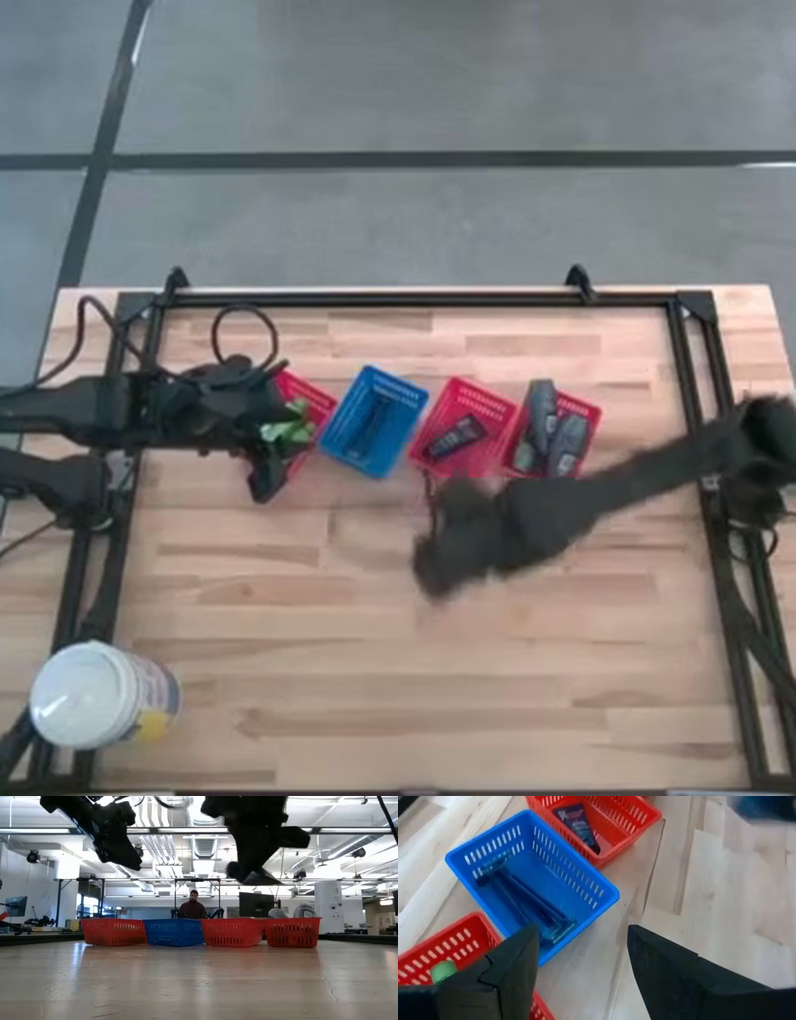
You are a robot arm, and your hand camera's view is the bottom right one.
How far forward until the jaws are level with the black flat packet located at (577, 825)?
10.5 in
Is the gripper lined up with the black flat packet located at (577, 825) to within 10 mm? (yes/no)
no
